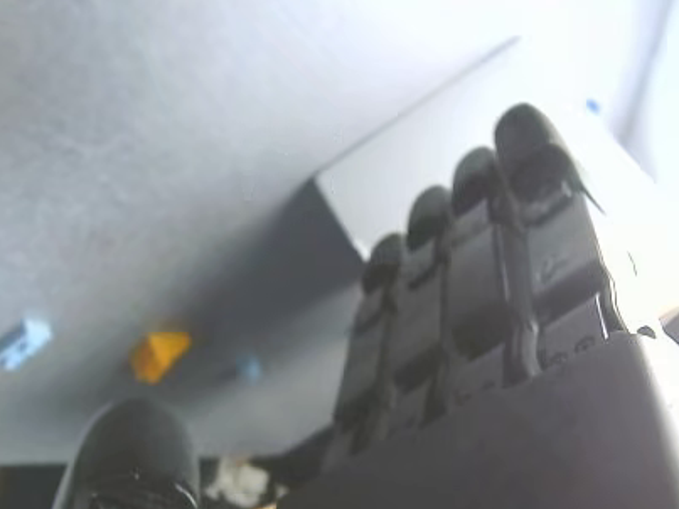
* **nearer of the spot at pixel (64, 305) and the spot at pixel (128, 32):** the spot at pixel (128, 32)
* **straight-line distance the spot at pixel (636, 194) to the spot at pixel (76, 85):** 9.8 in
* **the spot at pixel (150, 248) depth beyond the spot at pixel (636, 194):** 2.0 in
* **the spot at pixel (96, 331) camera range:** 14.2 in
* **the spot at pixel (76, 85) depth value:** 8.8 in
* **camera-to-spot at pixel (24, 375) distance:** 14.2 in
